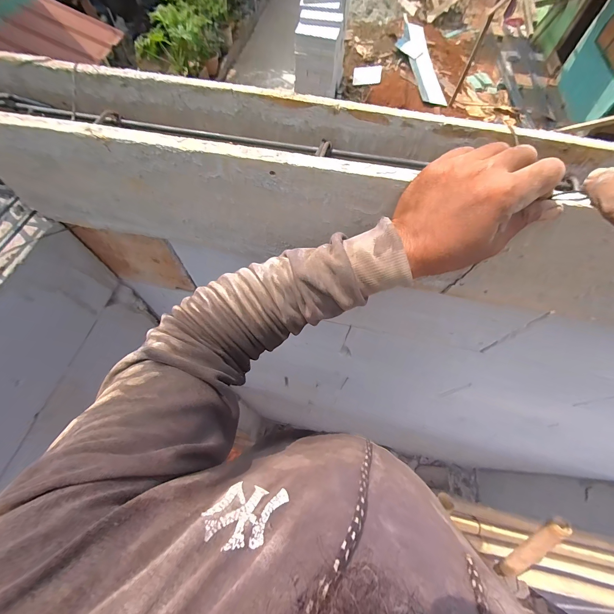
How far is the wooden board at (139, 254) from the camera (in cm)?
56.1
